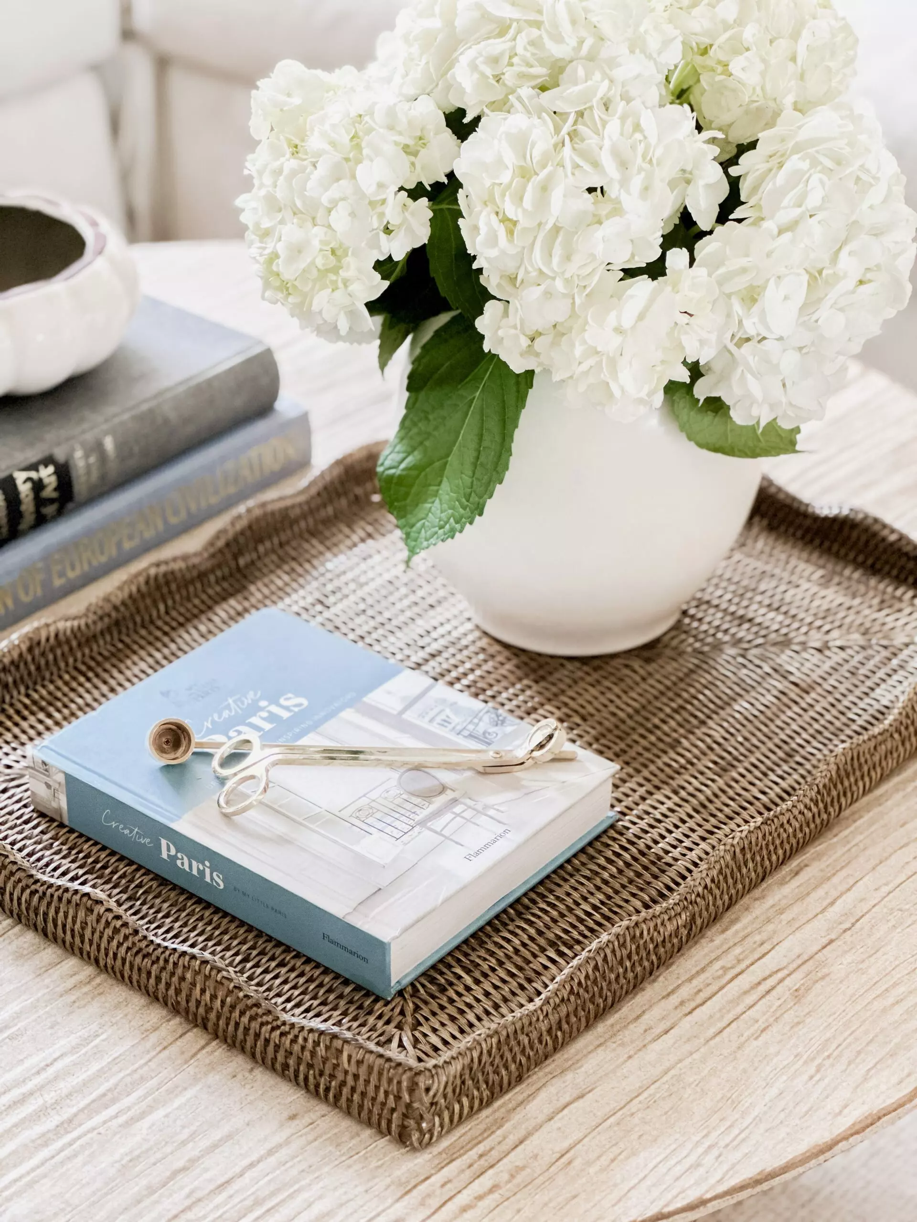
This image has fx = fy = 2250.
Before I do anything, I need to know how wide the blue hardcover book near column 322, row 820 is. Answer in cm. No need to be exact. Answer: Approximately 14 centimetres.
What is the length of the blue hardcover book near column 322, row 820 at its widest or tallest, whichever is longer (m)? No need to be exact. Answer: That's around 0.24 metres.
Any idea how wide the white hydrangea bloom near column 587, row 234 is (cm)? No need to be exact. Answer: 14 centimetres or so.
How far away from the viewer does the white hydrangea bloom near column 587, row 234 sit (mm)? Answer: Estimated at 949 millimetres.
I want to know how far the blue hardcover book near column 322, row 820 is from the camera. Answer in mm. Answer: The camera is 985 millimetres from the blue hardcover book near column 322, row 820.
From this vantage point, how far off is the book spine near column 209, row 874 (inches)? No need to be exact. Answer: Its depth is about 39 inches.
